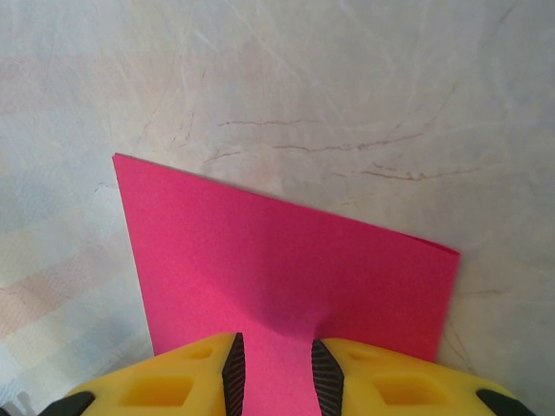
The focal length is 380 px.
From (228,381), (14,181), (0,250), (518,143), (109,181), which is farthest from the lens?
(0,250)

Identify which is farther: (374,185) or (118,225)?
(118,225)

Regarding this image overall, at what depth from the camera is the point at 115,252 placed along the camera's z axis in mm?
132

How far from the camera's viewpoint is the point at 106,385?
65 mm

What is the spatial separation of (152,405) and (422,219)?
0.061m

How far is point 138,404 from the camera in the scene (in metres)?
0.067

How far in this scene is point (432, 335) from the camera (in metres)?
0.071

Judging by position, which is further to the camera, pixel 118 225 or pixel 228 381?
pixel 118 225

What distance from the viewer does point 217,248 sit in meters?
0.097

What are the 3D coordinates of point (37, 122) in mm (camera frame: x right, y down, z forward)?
(-82, -29, 128)

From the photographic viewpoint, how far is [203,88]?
0.265 feet

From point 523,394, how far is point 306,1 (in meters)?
0.078

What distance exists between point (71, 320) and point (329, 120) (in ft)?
0.587

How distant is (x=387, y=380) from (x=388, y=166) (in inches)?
1.54

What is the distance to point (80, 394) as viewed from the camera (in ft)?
0.206

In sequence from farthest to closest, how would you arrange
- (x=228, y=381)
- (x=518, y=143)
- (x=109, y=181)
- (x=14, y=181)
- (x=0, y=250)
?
(x=0, y=250) → (x=14, y=181) → (x=109, y=181) → (x=228, y=381) → (x=518, y=143)

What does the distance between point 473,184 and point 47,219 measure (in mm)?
159

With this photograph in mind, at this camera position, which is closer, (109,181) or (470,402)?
(470,402)

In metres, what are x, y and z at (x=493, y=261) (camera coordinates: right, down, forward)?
(0.035, 0.009, 0.060)

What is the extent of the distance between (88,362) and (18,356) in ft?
0.441

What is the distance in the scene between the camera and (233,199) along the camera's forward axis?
3.43 inches

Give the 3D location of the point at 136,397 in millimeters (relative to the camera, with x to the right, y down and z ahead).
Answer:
(-25, 34, 66)

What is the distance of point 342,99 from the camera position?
0.064 metres
